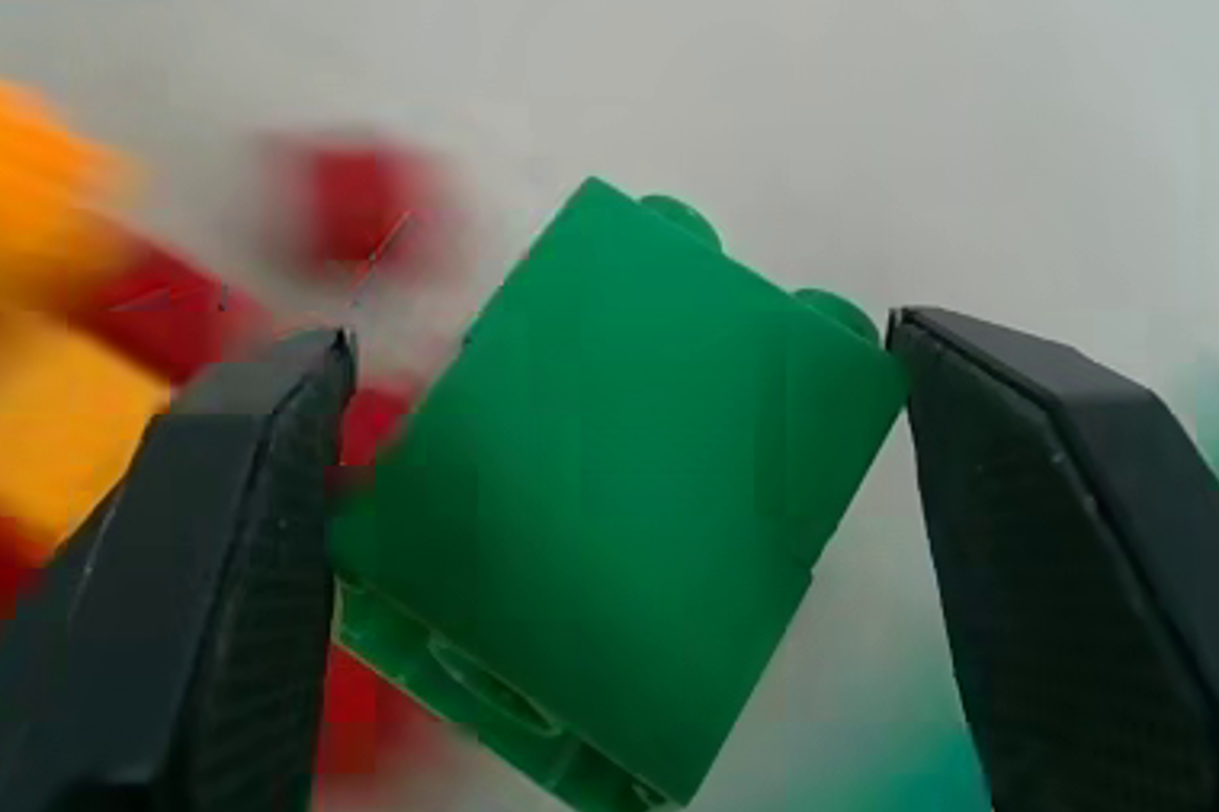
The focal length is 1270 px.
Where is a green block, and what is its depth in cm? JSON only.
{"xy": [575, 550], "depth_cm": 9.2}
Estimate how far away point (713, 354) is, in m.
0.10
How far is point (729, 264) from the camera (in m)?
0.10
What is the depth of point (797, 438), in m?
0.10
